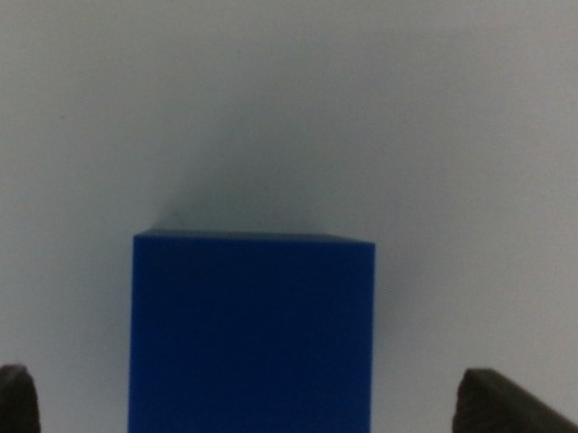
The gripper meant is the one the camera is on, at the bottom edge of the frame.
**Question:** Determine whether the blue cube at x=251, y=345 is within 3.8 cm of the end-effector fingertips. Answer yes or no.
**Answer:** Yes.

